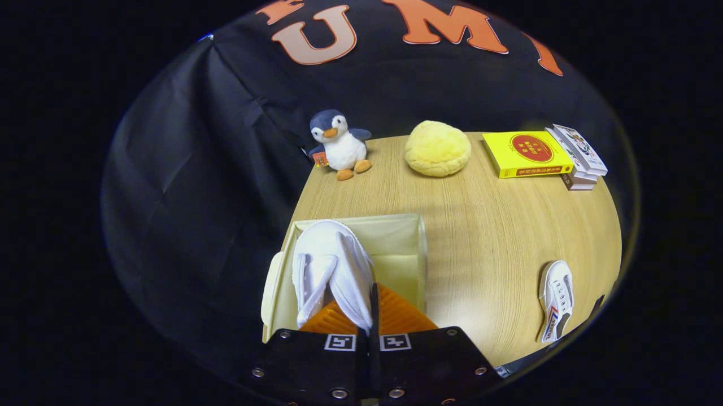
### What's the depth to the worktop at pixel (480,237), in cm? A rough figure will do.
around 33 centimetres

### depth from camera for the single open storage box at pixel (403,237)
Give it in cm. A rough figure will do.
around 25 centimetres

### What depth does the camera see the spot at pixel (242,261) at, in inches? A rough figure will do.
around 25 inches

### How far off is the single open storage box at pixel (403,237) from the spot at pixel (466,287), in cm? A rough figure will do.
around 18 centimetres

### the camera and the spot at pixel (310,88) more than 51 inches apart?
nope

